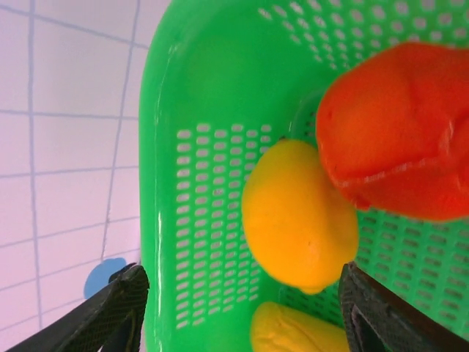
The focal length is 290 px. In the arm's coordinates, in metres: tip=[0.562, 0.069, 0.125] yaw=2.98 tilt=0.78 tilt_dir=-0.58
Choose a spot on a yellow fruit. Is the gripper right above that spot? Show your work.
Yellow fruit: at (297, 221)
Spot straight below the gripper: (321, 235)
Error right in the image ≈ -0.010 m
Error up in the image ≈ 0.006 m
Image right, in the arm's axes = (cos(yaw), sin(yaw)) = (cos(2.98), sin(2.98)) = (-0.987, 0.161)
Image up, in the arm's axes = (-sin(yaw), cos(yaw)) = (-0.161, -0.987)
Move = error right * image right + error up * image up = -0.010 * (-0.987, 0.161) + 0.006 * (-0.161, -0.987) = (0.009, -0.008) m
New position = tip + move = (0.562, 0.069) + (0.009, -0.008) = (0.571, 0.061) m
Length of the move = sqrt(0.009^2 + (-0.008)^2) = 0.012 m
Lined up (within 0.02 m)? 0.012 < 0.02, so yes
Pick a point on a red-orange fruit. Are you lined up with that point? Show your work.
Red-orange fruit: at (399, 140)
Spot straight below the gripper: (321, 235)
Error right in the image ≈ 0.033 m
Error up in the image ≈ 0.046 m
Image right, in the arm's axes = (cos(yaw), sin(yaw)) = (cos(2.98), sin(2.98)) = (-0.987, 0.161)
Image up, in the arm's axes = (-sin(yaw), cos(yaw)) = (-0.161, -0.987)
Move = error right * image right + error up * image up = 0.033 * (-0.987, 0.161) + 0.046 * (-0.161, -0.987) = (-0.040, -0.040) m
New position = tip + move = (0.562, 0.069) + (-0.040, -0.040) = (0.522, 0.029) m
Length of the move = sqrt((-0.040)^2 + (-0.040)^2) = 0.057 m
Lined up (within 0.02 m)? 0.057 >= 0.02, so no
